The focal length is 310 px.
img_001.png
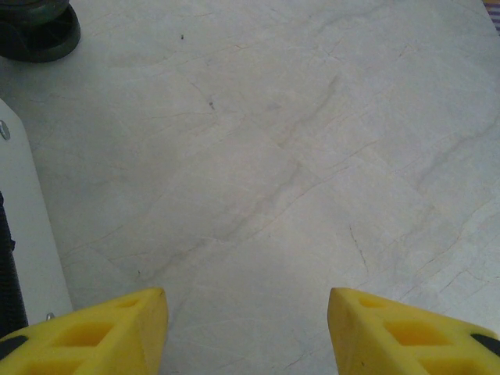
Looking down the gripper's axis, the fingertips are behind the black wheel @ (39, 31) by 16 centimetres.
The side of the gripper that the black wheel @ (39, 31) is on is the left.
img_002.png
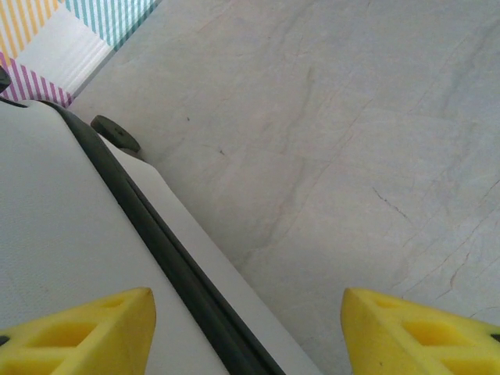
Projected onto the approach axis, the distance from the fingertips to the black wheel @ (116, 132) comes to 27 centimetres.
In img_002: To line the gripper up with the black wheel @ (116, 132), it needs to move 15 centimetres left.
